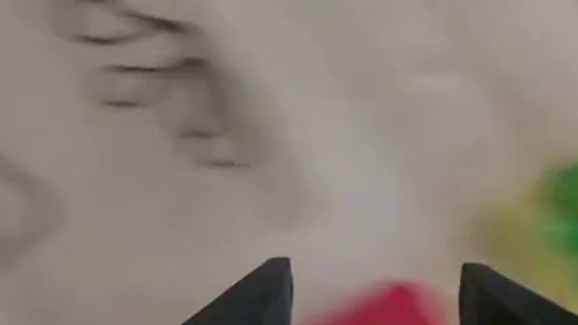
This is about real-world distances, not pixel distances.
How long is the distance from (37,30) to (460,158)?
29.6cm

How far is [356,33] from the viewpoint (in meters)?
0.39

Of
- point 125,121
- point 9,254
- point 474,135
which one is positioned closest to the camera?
point 9,254

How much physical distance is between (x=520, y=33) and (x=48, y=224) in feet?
1.19

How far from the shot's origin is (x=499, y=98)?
1.288 ft

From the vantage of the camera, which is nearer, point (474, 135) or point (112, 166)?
point (112, 166)

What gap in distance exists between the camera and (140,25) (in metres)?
0.38

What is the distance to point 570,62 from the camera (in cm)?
41.0

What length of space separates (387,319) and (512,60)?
0.23m

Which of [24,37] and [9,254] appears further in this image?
[24,37]

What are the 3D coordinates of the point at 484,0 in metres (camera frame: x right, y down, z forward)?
(0.154, -0.127, 0.417)

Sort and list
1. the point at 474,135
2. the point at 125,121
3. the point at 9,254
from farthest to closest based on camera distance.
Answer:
the point at 474,135 → the point at 125,121 → the point at 9,254

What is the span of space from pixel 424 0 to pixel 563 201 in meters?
0.18

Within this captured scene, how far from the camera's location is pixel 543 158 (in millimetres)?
382

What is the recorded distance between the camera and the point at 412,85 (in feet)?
1.27

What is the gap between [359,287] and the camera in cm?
33.8

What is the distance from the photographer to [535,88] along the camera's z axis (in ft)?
1.31

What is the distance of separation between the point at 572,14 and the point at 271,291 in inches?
17.05

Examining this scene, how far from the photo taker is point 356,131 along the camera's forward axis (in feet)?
1.22

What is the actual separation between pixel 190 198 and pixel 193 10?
0.13 m

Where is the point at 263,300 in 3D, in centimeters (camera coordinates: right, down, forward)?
(-0.4, 2.1, 8.3)

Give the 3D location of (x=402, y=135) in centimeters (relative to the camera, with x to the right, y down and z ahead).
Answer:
(8.0, -1.9, 37.4)

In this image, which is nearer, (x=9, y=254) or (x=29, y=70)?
(x=9, y=254)
